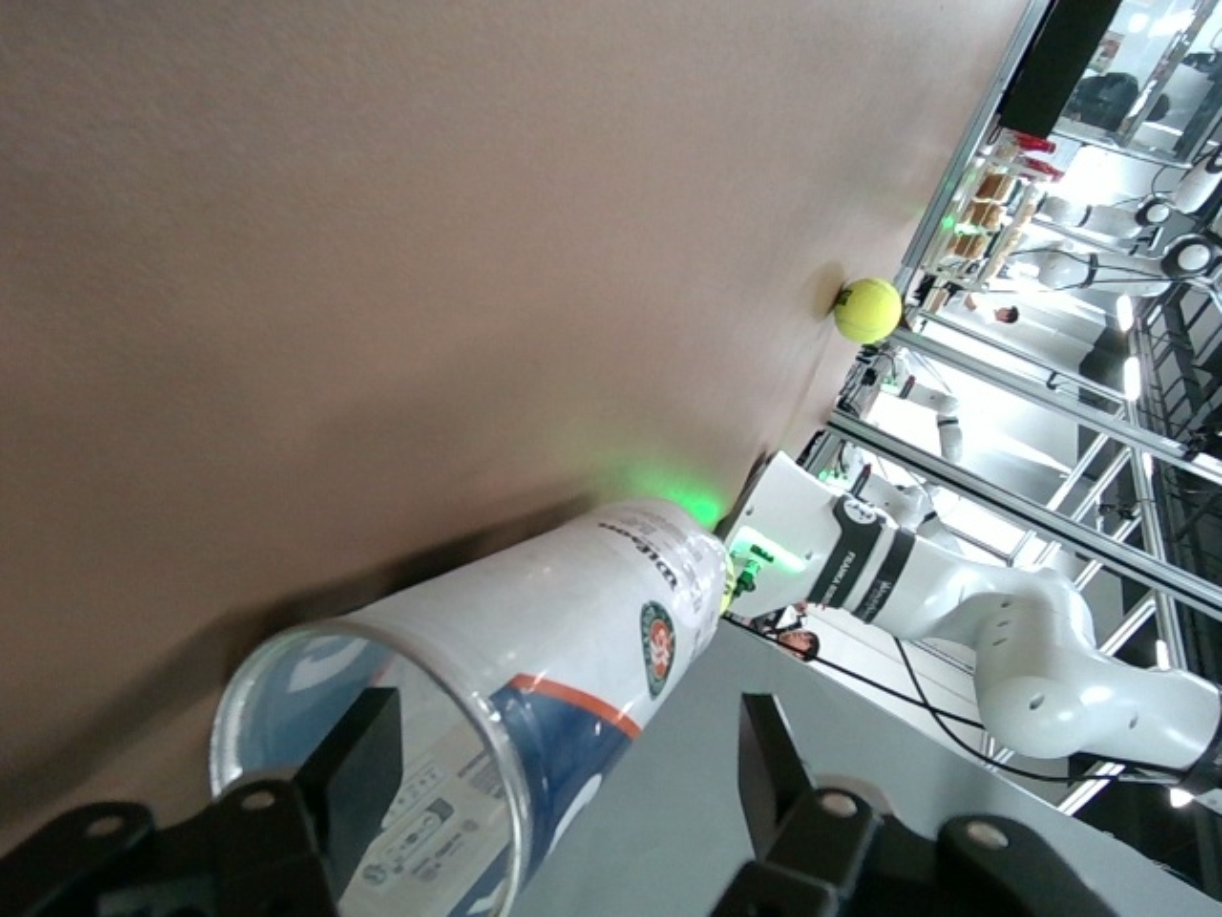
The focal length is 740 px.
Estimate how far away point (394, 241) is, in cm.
13.9
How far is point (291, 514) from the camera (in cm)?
15.0
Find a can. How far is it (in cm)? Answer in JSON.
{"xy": [531, 660], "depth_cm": 16.5}
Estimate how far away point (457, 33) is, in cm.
12.8
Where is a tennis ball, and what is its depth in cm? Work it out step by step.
Position in the image: (867, 306)
Endpoints: (866, 279), (866, 342)
Span in the image = 342 - 279 = 63 px
True span ~ 6.4 cm
Depth = focal length * true span / span in the image = 740 * 6.4 / 63 = 75.2 cm
